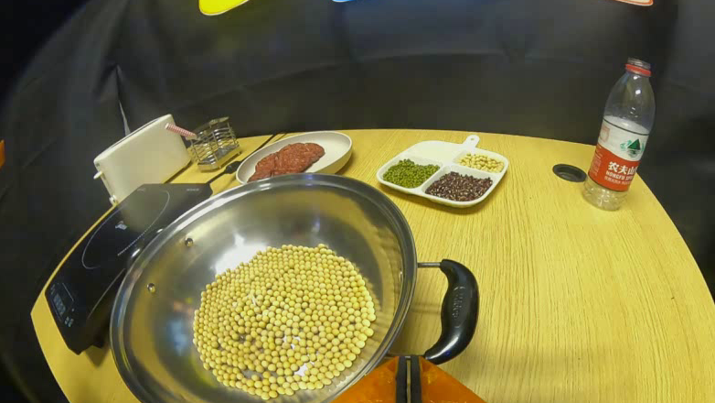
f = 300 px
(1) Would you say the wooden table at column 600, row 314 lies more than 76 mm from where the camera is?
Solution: yes
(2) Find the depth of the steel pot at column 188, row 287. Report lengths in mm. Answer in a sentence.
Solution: The camera sees the steel pot at column 188, row 287 at a depth of 260 mm.
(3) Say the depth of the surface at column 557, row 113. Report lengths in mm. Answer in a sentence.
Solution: From the viewpoint of this photo, the surface at column 557, row 113 is 458 mm away.
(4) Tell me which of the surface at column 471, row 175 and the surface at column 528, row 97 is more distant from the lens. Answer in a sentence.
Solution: Of the two, the surface at column 471, row 175 and the surface at column 528, row 97, the farther is the surface at column 528, row 97.
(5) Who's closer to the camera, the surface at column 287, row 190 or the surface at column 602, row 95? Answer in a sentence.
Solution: Of the two, the surface at column 287, row 190 and the surface at column 602, row 95, the one nearest the camera is the surface at column 287, row 190.
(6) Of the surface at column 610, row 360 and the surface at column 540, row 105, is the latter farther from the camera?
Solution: yes
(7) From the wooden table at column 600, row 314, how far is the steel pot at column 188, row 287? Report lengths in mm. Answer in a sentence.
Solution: A straight line from the wooden table at column 600, row 314 to the steel pot at column 188, row 287 would be 399 mm long.
